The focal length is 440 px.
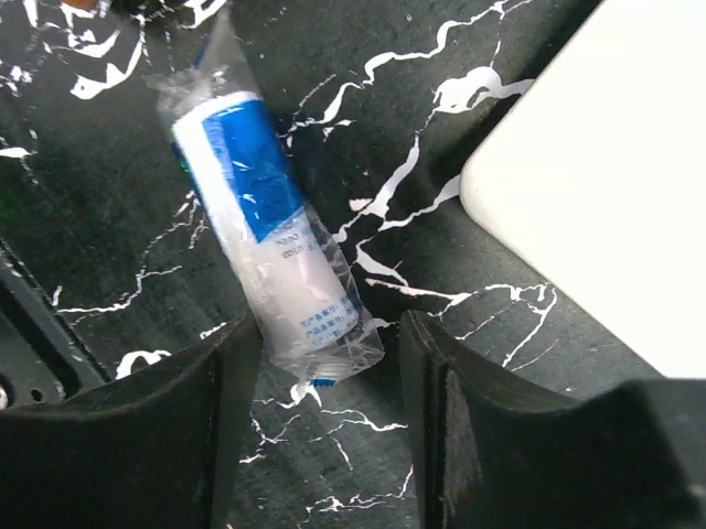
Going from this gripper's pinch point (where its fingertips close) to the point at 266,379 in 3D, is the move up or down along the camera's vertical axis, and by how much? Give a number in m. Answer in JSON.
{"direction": "down", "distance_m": 0.028}

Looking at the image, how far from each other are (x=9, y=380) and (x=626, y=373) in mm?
255

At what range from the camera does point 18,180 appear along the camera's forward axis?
0.171 m

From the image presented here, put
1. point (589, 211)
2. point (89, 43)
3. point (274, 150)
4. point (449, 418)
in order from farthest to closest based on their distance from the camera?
point (89, 43), point (274, 150), point (589, 211), point (449, 418)

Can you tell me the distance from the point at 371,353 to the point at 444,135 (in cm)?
7.7

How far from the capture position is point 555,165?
105 millimetres

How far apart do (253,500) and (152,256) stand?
0.117 metres

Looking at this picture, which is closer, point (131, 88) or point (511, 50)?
point (511, 50)

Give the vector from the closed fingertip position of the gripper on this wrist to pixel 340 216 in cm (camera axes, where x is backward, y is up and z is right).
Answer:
(-0.3, 3.5, 0.3)

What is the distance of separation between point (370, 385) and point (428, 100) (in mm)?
105

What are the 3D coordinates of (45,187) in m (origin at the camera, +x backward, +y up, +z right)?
(-0.170, 0.032, -0.122)

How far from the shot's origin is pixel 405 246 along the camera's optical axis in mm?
151

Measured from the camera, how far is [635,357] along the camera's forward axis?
14.8cm

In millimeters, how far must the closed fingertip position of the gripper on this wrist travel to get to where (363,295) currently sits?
16

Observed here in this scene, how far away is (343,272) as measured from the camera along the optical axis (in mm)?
147

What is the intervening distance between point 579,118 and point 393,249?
0.071 m

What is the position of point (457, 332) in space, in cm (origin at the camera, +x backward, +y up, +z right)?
(-15.6, -2.3, 3.7)

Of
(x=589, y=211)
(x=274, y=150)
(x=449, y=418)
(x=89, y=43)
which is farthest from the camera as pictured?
(x=89, y=43)

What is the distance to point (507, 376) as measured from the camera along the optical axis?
8.7 cm

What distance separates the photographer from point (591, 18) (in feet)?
0.313

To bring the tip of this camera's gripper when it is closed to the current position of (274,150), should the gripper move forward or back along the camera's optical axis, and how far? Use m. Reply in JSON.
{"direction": "back", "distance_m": 0.021}

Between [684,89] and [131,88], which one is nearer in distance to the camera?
[684,89]

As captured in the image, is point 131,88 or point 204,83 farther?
point 131,88

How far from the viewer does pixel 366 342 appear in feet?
0.499

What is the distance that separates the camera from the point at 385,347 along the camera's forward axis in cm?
16.3

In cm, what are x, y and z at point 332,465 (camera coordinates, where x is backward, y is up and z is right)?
(-18.1, -8.3, -0.9)

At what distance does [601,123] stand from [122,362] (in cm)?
19.4
